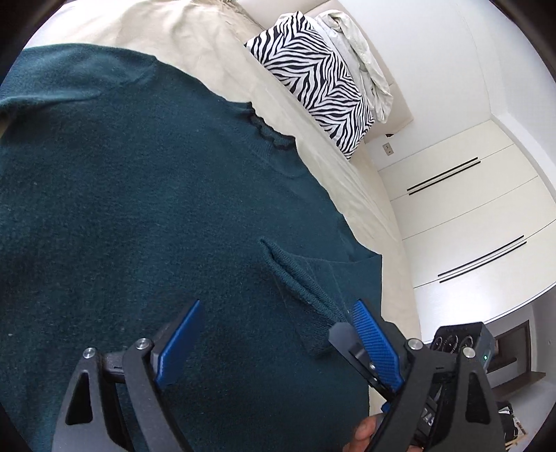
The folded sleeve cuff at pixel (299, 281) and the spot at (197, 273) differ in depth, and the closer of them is the spot at (197, 273).
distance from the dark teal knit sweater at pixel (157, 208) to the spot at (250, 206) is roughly 10 cm
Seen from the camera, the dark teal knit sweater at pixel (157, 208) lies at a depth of 13 cm.
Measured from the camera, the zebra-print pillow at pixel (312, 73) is 53 cm away.
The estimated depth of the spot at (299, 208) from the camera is 28 cm.
